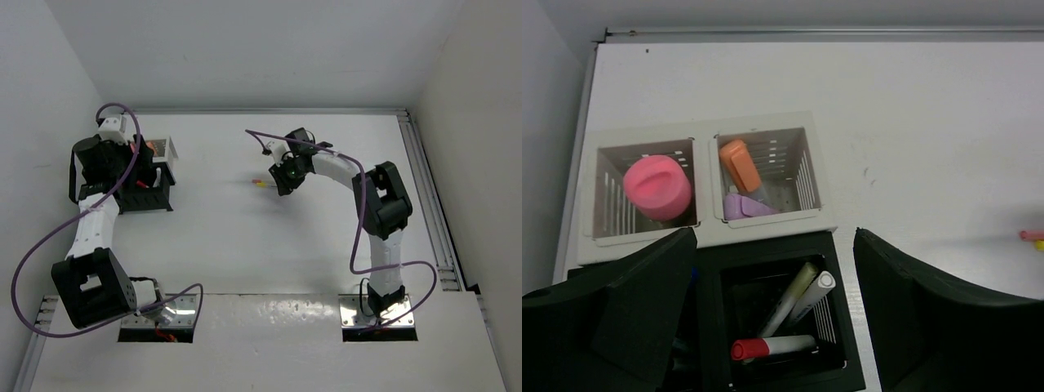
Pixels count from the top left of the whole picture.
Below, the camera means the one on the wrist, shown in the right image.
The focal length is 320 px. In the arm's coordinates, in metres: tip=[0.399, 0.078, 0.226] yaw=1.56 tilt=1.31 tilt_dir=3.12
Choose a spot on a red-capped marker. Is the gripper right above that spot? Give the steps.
Red-capped marker: pixel (771, 347)
Where the gripper would land: (771, 295)
Error right in the image: about 0.000 m
Error up in the image: about -0.048 m
Image right, in the arm's axes = (cos(yaw), sin(yaw)) = (cos(1.56), sin(1.56)) = (0.011, 1.000)
Image up, in the arm's axes = (-sin(yaw), cos(yaw)) = (-1.000, 0.011)
Move = error right * image right + error up * image up = 0.000 * (0.011, 1.000) + (-0.048) * (-1.000, 0.011) = (0.048, -0.001) m
Target = tip + move = (0.399, 0.078) + (0.048, -0.001) = (0.447, 0.077) m
Length of the move = sqrt(0.048^2 + (-0.001)^2) = 0.048 m
Lined up (within 0.02 m)? 0.048 >= 0.02, so no
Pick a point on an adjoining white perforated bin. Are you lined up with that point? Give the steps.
Adjoining white perforated bin: pixel (706, 233)
Where the gripper would land: (771, 295)
Error right in the image: about -0.047 m
Error up in the image: about 0.028 m
Image right, in the arm's axes = (cos(yaw), sin(yaw)) = (cos(1.56), sin(1.56)) = (0.011, 1.000)
Image up, in the arm's axes = (-sin(yaw), cos(yaw)) = (-1.000, 0.011)
Move = error right * image right + error up * image up = -0.047 * (0.011, 1.000) + 0.028 * (-1.000, 0.011) = (-0.029, -0.047) m
Target = tip + move = (0.399, 0.078) + (-0.029, -0.047) = (0.370, 0.031) m
Length of the move = sqrt((-0.029)^2 + (-0.047)^2) = 0.055 m
Lined up (within 0.02 m)? 0.055 >= 0.02, so no
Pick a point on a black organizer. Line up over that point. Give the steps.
Black organizer: pixel (848, 359)
Where the gripper would land: (771, 295)
Error right in the image: about 0.051 m
Error up in the image: about -0.055 m
Image right, in the arm's axes = (cos(yaw), sin(yaw)) = (cos(1.56), sin(1.56)) = (0.011, 1.000)
Image up, in the arm's axes = (-sin(yaw), cos(yaw)) = (-1.000, 0.011)
Move = error right * image right + error up * image up = 0.051 * (0.011, 1.000) + (-0.055) * (-1.000, 0.011) = (0.056, 0.050) m
Target = tip + move = (0.399, 0.078) + (0.056, 0.050) = (0.455, 0.128) m
Length of the move = sqrt(0.056^2 + 0.050^2) = 0.075 m
Already lined up (within 0.02 m)? 0.075 >= 0.02, so no
